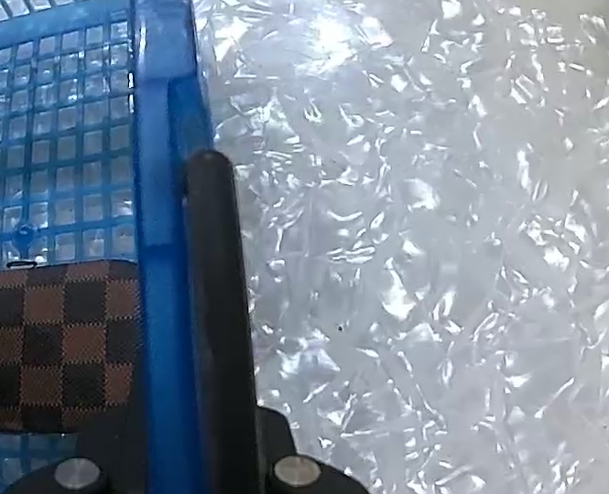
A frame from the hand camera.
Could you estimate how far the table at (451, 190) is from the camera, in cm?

Roughly 22.1 cm from the viewpoint.

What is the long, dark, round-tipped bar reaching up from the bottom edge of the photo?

A gripper finger

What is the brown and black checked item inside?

Basket

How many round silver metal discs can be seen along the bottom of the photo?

Two

